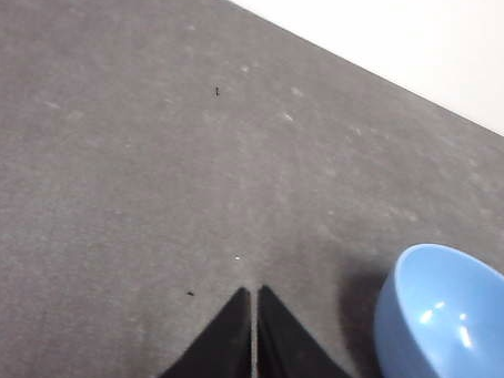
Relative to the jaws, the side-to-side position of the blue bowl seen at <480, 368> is 140 millimeters to the right.
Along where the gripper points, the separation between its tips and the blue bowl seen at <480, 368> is 151 millimeters.
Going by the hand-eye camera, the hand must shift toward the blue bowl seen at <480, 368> down.
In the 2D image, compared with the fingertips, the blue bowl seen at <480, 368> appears lower.
